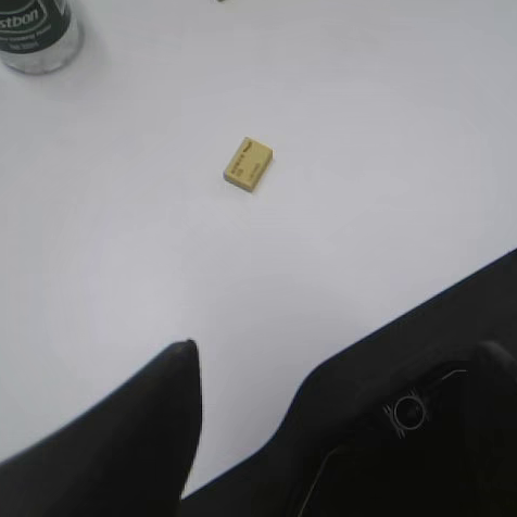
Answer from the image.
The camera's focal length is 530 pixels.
Prompt: With the wrist camera held in place, toward which side should the bottle be moved to centre it horizontally in the image? Return JSON.
Response: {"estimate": "right"}

Prompt: Horizontally in the image, is the bottle on the left or the right of the yellow eraser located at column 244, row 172? Return JSON.
Response: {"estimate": "left"}

Prompt: For the gripper to back away from the bottle, is the correct image-space direction up or down? Return JSON.
Response: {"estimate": "down"}

Prompt: Vertically in the frame, which direction is the bottle from the yellow eraser: down or up? Return JSON.
Response: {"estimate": "up"}

